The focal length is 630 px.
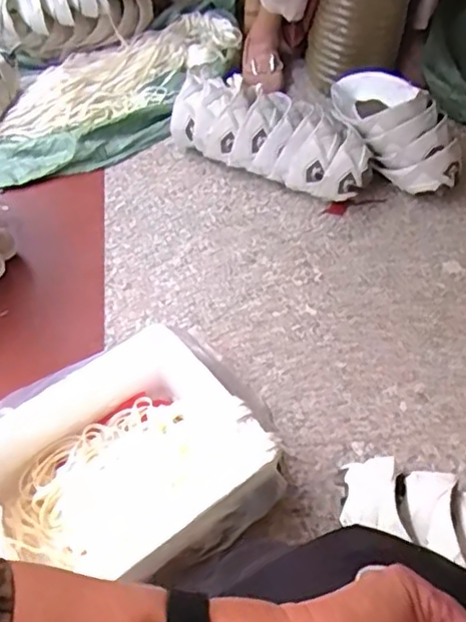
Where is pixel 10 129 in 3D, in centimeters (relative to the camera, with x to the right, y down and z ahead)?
(-47.4, -38.7, 132.2)

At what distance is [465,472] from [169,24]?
1.131 m

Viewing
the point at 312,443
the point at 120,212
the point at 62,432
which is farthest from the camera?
the point at 120,212

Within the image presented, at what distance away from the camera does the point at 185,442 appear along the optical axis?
83.0cm

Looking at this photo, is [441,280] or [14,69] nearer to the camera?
[441,280]

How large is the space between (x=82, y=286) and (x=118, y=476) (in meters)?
0.425

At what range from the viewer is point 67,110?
131.6cm

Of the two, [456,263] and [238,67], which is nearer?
[456,263]

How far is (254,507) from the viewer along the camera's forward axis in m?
0.759

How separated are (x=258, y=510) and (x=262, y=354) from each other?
318 mm

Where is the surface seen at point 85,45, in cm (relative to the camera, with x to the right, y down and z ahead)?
(-32.5, -58.6, 137.9)

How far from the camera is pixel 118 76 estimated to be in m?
1.360

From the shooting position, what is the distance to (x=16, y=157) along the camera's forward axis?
1.285 meters

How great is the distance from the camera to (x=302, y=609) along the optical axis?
322mm

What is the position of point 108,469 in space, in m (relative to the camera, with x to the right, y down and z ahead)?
(-0.167, 0.212, 0.830)

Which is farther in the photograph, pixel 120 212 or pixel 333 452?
pixel 120 212

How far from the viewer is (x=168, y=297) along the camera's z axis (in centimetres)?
109.5

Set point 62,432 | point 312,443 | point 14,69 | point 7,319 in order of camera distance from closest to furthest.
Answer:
1. point 62,432
2. point 312,443
3. point 7,319
4. point 14,69

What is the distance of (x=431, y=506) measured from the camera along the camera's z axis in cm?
76.0

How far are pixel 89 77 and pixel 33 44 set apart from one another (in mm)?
151

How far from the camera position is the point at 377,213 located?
122.2 centimetres

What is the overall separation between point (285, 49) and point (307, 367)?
31.00 inches

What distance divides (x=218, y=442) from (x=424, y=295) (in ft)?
1.685
